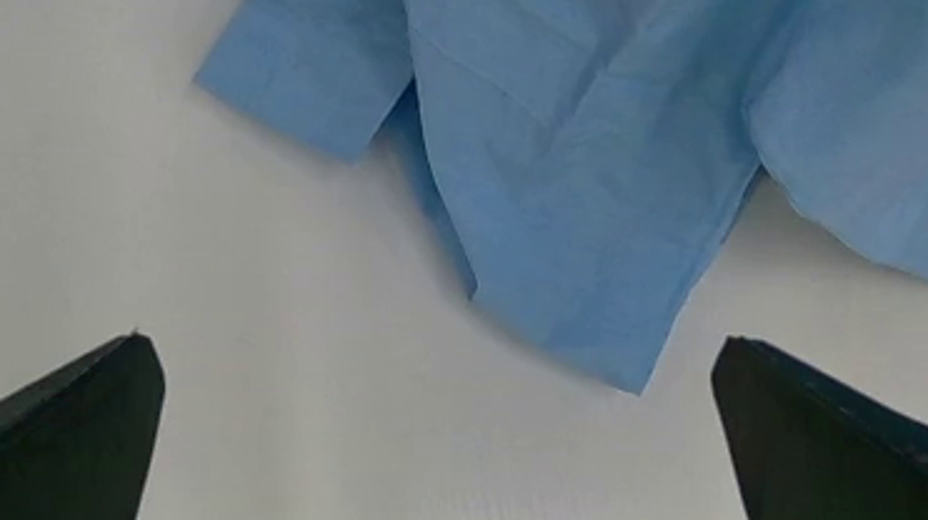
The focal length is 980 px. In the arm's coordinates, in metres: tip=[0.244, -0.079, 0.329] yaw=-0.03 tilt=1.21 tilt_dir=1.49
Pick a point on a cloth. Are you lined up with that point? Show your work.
Cloth: at (596, 13)
Where the gripper would land if lowered straight down: (347, 511)
Gap right in the image ≈ 0.080 m
Gap up in the image ≈ 0.177 m
Image right, in the arm's axes = (cos(yaw), sin(yaw)) = (cos(-0.03), sin(-0.03)) = (1.000, -0.030)
Image up, in the arm's axes = (-sin(yaw), cos(yaw)) = (0.030, 1.000)
Move = gap right * image right + gap up * image up = 0.080 * (1.000, -0.030) + 0.177 * (0.030, 1.000) = (0.085, 0.175) m
Goal = tip + move = (0.244, -0.079) + (0.085, 0.175) = (0.329, 0.096) m
Distance to move = sqrt(0.085^2 + 0.175^2) = 0.195 m
Lined up (within 0.02 m)? 0.195 >= 0.02, so no
